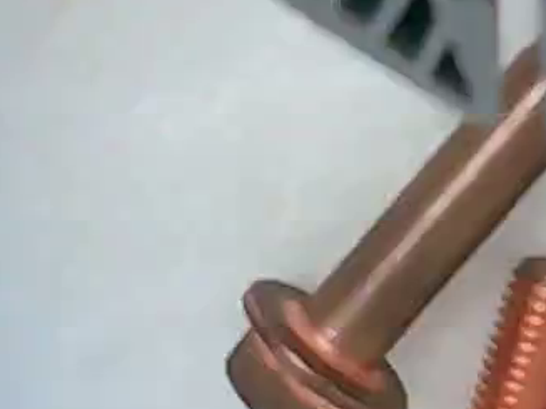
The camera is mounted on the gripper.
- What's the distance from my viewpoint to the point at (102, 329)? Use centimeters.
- roughly 17.5 cm
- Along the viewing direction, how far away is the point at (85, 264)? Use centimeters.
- roughly 18.1 cm
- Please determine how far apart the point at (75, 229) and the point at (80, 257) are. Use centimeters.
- roughly 0.7 cm
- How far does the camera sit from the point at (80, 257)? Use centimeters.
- roughly 18.2 cm
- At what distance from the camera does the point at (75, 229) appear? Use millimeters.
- roughly 184 mm
